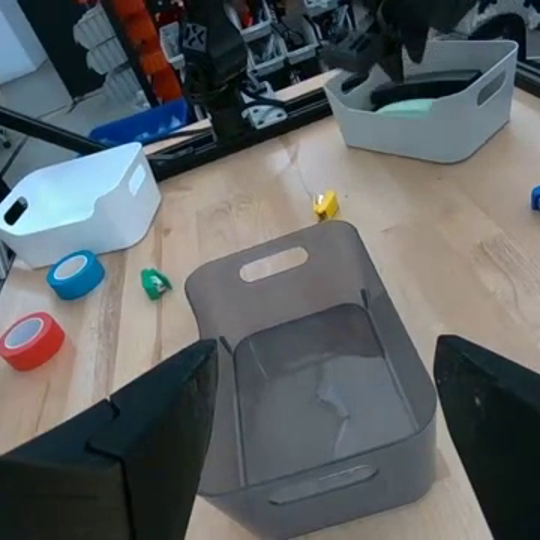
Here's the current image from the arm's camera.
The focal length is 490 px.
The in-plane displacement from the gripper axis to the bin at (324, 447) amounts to 0.8 inches right and 6.6 inches down.
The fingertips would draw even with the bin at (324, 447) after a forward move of 6.6 inches.
